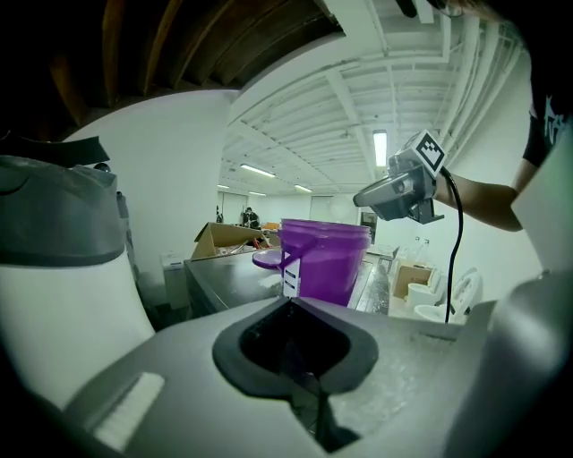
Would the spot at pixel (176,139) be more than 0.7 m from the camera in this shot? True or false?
true
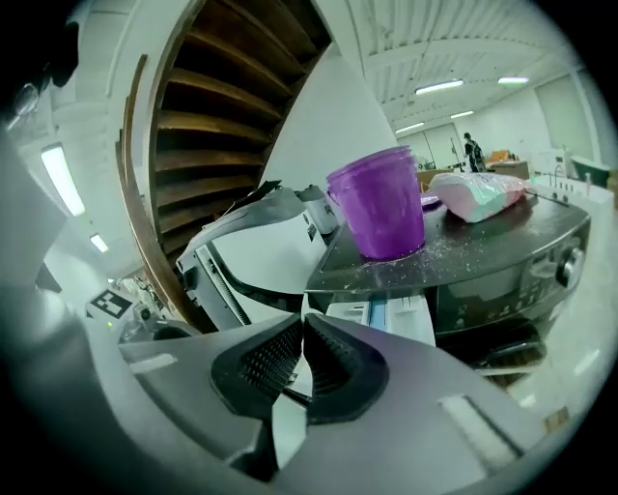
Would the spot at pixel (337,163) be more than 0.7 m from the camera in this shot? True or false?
true
